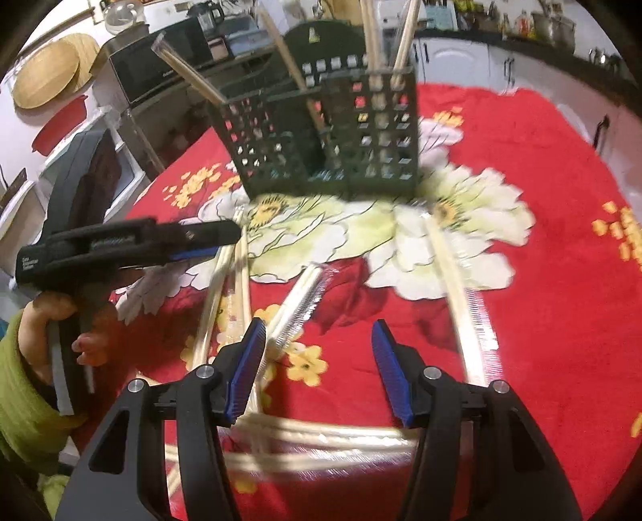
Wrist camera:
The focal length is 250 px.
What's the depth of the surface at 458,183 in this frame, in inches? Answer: 7.2 inches
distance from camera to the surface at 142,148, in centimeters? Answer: 68.2 centimeters
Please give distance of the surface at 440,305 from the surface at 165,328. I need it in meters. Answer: 0.200 meters
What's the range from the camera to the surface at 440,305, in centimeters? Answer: 12.7 centimeters
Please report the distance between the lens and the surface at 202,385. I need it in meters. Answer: 0.067 meters
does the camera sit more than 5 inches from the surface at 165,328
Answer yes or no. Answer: yes
